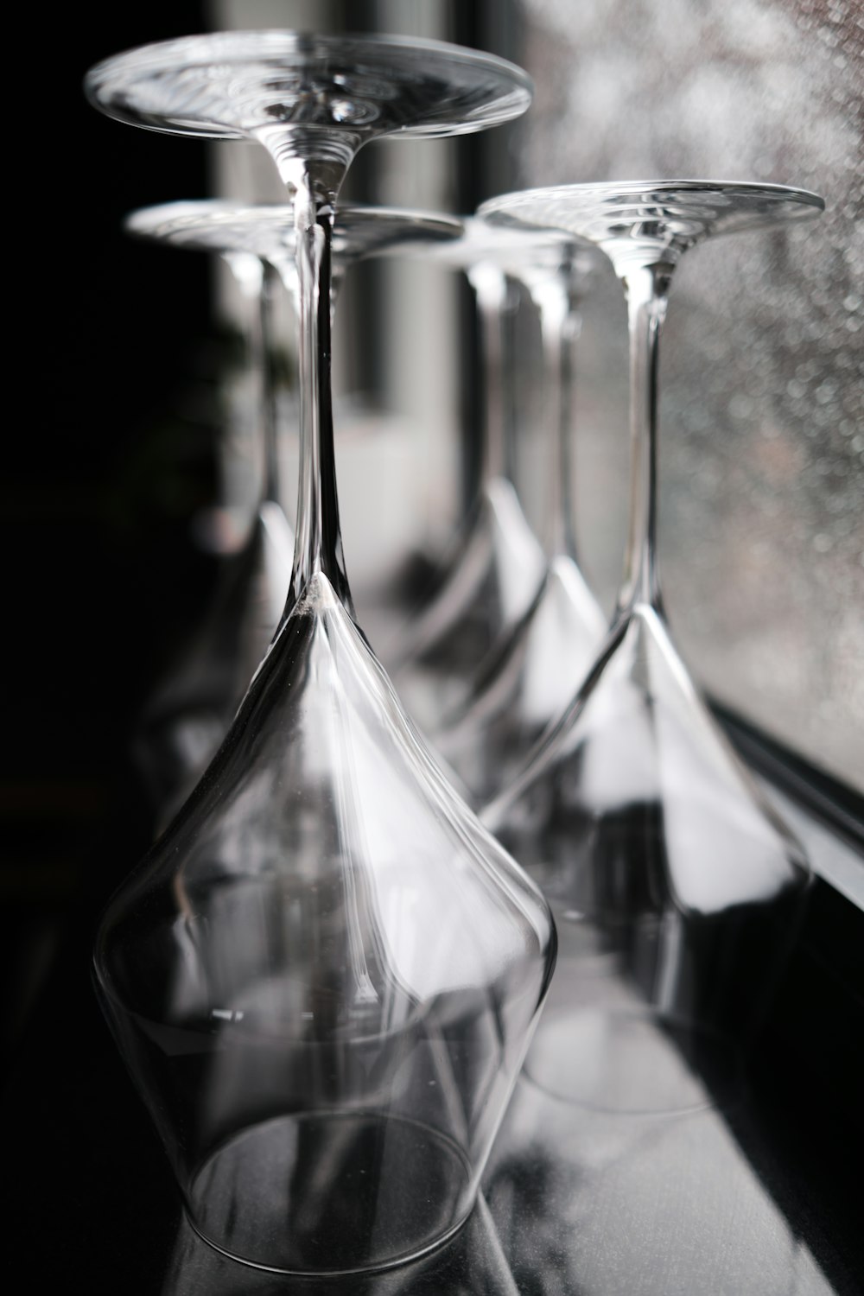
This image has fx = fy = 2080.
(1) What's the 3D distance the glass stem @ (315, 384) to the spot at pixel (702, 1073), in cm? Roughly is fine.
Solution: They're about 17 cm apart.
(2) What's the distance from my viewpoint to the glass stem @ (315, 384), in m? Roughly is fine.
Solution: The glass stem @ (315, 384) sits about 0.38 m away.
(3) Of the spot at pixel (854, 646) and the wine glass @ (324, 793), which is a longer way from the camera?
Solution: The spot at pixel (854, 646) is further.
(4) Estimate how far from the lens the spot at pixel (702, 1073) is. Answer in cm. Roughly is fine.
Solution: Around 44 cm.
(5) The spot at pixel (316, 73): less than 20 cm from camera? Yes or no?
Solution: no
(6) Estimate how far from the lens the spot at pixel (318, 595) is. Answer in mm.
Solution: That's 389 mm.
